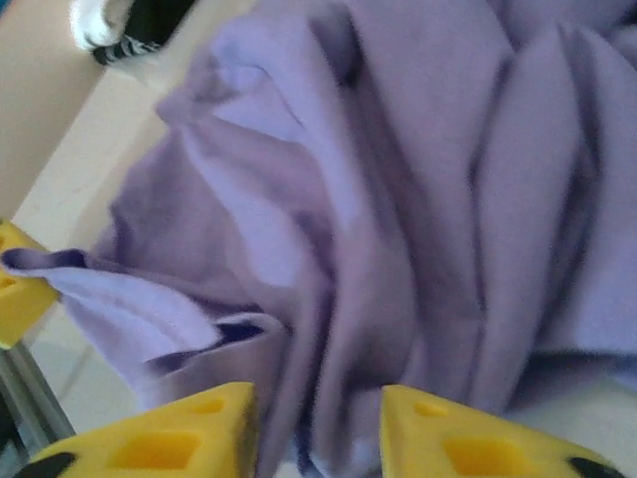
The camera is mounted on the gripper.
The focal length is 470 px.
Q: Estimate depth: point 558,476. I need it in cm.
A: approx. 6.0 cm
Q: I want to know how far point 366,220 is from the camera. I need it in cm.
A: approx. 12.1 cm
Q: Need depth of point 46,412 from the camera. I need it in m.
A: approx. 0.327 m
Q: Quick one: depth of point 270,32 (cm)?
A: approx. 15.2 cm
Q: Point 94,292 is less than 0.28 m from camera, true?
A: yes
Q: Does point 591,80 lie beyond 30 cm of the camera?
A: no
